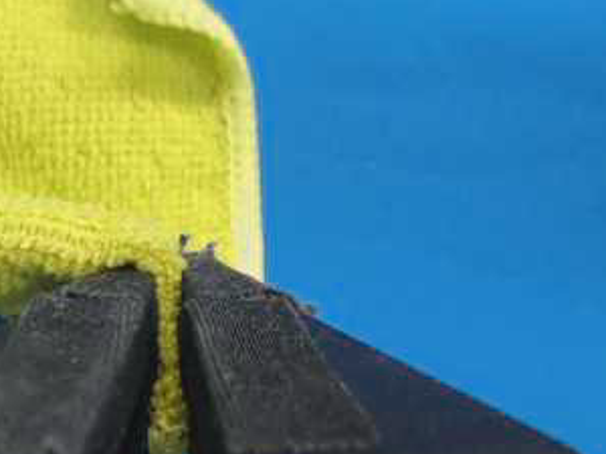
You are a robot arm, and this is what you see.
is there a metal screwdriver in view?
no, none visible
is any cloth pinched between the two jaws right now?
Yes, a fold of it is caught between them.
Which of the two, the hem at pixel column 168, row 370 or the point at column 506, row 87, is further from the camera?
The point at column 506, row 87 is deeper.
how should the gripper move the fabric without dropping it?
keep the jaws closed, lift slowly
